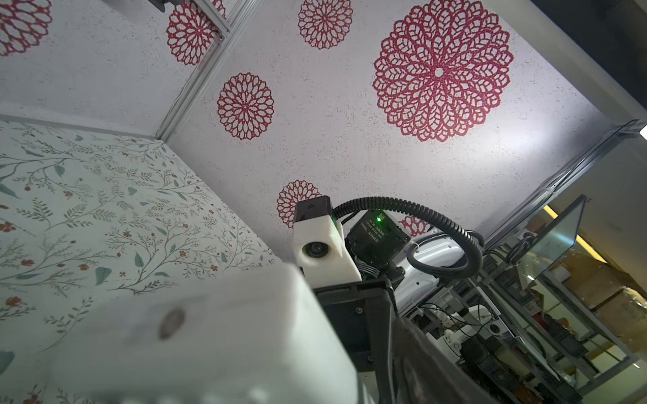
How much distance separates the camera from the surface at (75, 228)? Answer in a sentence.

The picture puts the surface at (75, 228) at a depth of 0.372 meters.

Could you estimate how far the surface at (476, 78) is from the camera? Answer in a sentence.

In camera coordinates, the surface at (476, 78) has a depth of 0.653 meters.

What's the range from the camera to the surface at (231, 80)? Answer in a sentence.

From the viewpoint of this photo, the surface at (231, 80) is 0.784 meters away.

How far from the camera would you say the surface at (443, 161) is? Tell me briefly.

The depth of the surface at (443, 161) is 0.708 meters.

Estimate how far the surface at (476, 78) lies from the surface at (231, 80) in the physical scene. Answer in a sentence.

Going straight from the surface at (231, 80) to the surface at (476, 78) covers 0.765 meters.

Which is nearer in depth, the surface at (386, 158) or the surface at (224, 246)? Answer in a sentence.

From the camera's viewpoint, the closer of the surface at (386, 158) and the surface at (224, 246) is the surface at (224, 246).

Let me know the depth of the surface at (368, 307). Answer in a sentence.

The distance between the lens and the surface at (368, 307) is 0.182 meters.

